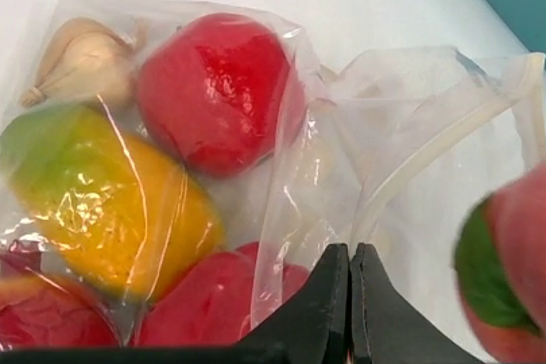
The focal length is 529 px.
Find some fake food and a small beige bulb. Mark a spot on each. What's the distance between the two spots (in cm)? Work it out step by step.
Fake food: at (111, 197), depth ≈ 22.2 cm
Small beige bulb: at (84, 62), depth ≈ 24.9 cm
Offset in the image plane ≈ 6.9 cm
Depth offset = 24.9 - 22.2 = 2.7 cm
Straight-line distance = √(offset in the image plane² + depth offset²) = √(6.9² + 2.7²) = 7.4 cm
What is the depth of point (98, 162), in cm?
22.3
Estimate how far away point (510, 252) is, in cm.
14.7
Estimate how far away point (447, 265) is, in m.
0.34
